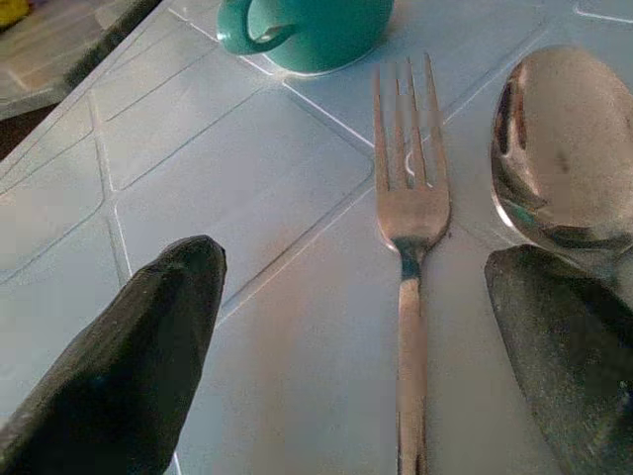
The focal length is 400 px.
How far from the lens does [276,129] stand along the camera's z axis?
0.597 feet

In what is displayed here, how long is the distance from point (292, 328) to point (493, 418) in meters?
0.055

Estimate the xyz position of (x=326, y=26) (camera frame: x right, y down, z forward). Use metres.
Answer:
(0.004, -0.091, 0.174)

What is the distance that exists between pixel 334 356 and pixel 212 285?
38mm

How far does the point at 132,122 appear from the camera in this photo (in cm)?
24.3

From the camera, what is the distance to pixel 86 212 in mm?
192

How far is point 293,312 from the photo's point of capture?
0.118 meters

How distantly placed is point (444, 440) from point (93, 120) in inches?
11.12

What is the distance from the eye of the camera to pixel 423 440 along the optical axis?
0.086 meters

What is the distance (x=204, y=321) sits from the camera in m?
0.087

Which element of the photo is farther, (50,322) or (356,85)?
(356,85)

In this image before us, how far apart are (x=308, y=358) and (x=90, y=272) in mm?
105

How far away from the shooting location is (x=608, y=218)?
0.301 feet

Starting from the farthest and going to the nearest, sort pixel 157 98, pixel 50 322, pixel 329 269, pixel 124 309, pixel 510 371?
1. pixel 157 98
2. pixel 50 322
3. pixel 329 269
4. pixel 510 371
5. pixel 124 309

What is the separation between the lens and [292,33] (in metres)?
0.174

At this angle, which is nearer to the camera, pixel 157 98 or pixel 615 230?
pixel 615 230

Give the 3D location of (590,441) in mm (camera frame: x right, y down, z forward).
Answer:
(44, 33, 64)

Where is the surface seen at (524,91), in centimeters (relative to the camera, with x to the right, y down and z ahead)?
(5.8, -4.0, 11.1)

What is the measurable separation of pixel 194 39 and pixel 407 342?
0.973 ft

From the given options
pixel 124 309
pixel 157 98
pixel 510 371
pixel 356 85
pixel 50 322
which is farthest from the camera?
pixel 157 98

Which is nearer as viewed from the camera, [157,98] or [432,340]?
[432,340]

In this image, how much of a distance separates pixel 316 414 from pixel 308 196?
0.076 meters

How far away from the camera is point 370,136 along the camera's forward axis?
0.510 feet
